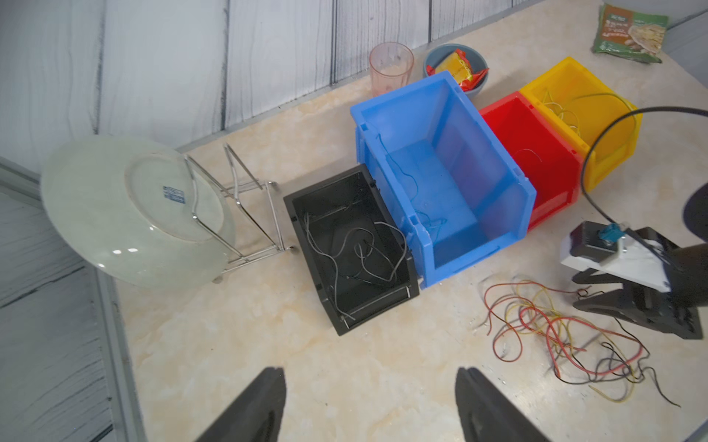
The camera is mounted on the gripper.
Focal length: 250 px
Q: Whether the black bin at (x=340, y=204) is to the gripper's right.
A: No
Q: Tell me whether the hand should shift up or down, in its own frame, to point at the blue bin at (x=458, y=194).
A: Down
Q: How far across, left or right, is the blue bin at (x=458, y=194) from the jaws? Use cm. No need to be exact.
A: Right: 16 centimetres
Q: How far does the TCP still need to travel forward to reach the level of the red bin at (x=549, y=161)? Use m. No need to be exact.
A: 0.31 metres
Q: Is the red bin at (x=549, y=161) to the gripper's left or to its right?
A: Right
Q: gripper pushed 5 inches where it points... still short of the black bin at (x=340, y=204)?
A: Yes
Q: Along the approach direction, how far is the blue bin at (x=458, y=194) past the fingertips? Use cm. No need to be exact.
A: 32 centimetres
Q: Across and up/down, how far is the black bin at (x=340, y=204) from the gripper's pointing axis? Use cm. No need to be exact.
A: Left: 3 centimetres, then down: 5 centimetres
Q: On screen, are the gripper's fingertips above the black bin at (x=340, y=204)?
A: No
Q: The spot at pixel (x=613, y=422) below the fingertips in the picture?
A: Yes
